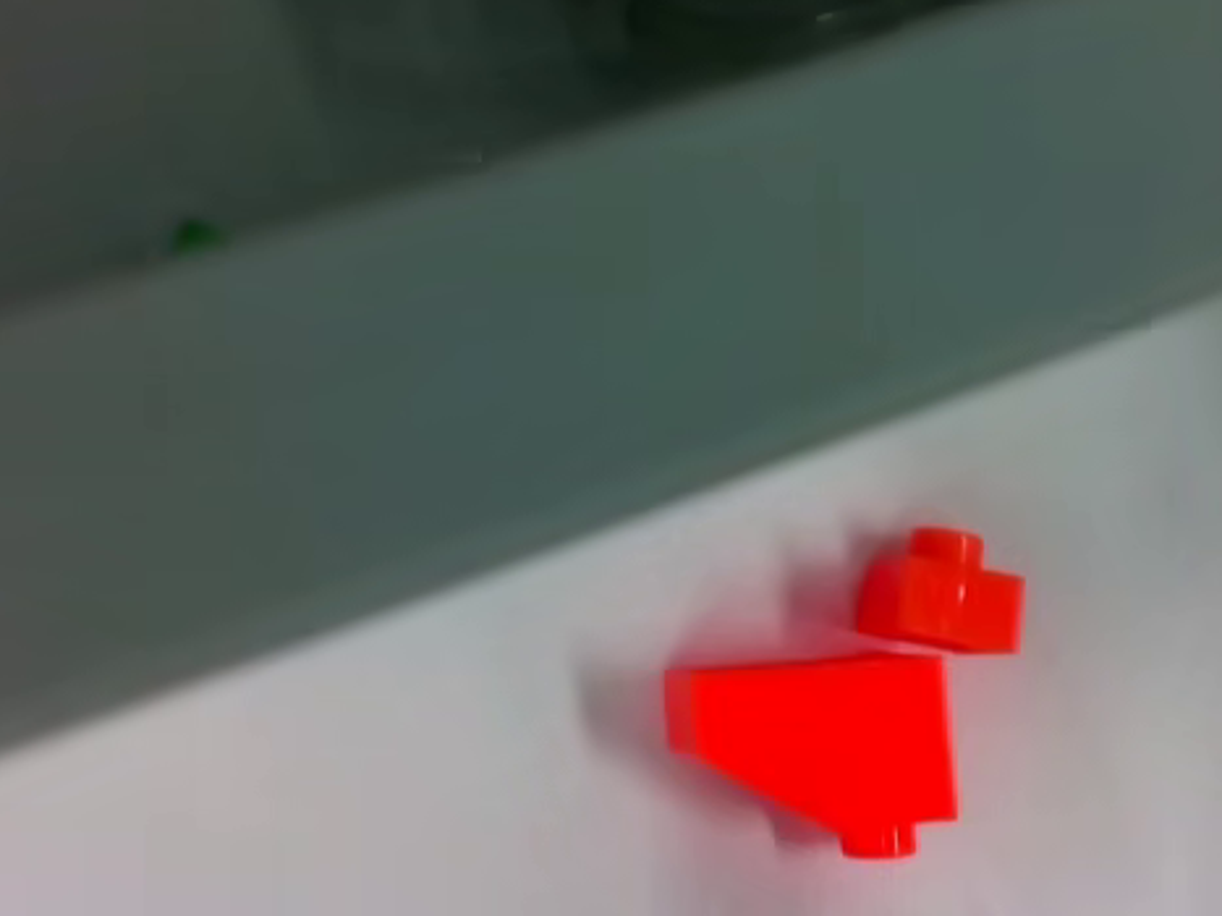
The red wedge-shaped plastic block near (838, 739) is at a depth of 18.7 cm.
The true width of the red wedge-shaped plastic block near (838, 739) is 1.8 cm.
